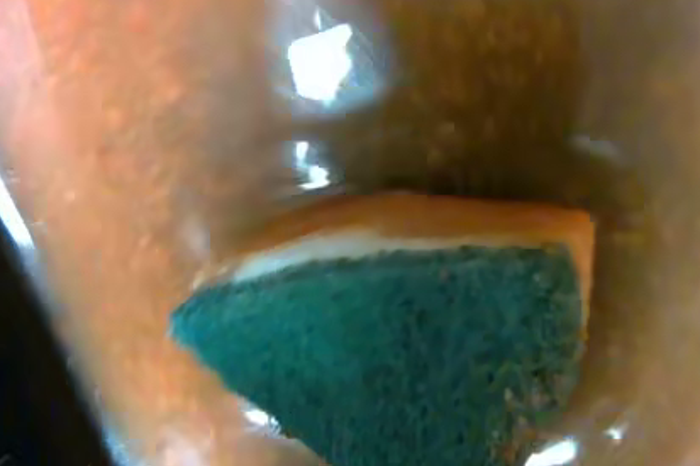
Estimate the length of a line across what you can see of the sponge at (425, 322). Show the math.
Real span ≈ 4.4 cm
Endpoints: (318, 207), (533, 438)
Span in the image = √((533 − 318)² + (438 − 207)²) = 316 px
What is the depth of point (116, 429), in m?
0.100
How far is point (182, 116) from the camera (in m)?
0.081
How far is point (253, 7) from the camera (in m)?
0.075
